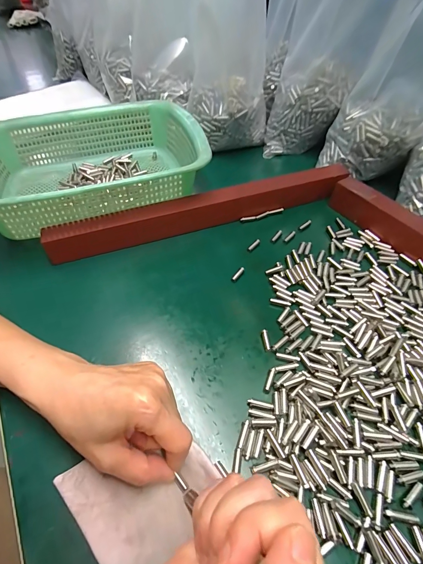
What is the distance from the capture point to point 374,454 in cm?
22.8

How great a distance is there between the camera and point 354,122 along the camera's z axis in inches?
15.98

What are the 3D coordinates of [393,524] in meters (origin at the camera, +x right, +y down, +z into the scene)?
(0.119, 0.160, 0.202)

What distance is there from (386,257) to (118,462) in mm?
345

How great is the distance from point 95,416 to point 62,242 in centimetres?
21.2

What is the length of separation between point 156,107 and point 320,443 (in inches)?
19.29

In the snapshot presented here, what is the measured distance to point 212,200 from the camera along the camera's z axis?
367mm

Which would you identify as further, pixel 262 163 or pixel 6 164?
pixel 262 163

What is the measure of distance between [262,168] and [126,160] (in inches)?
8.99

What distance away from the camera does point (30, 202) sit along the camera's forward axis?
12.03 inches

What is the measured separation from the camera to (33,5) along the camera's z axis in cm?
112.5

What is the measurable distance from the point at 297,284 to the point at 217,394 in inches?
5.85

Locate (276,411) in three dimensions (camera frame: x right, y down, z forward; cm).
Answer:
(5.2, 10.6, 24.4)

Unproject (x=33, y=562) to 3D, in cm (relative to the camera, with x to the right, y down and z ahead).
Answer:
(-11.5, 18.0, 18.2)

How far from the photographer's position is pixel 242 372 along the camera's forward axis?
268 mm

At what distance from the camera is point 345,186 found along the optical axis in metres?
0.392

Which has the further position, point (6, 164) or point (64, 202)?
point (6, 164)

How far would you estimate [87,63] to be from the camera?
642 mm

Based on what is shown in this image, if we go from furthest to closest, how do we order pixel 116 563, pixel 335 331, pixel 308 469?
pixel 335 331 → pixel 308 469 → pixel 116 563

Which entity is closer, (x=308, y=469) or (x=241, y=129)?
(x=308, y=469)

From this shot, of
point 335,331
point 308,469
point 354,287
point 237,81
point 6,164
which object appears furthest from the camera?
point 237,81

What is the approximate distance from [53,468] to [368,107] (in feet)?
1.704

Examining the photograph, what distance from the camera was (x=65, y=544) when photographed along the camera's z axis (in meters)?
0.189
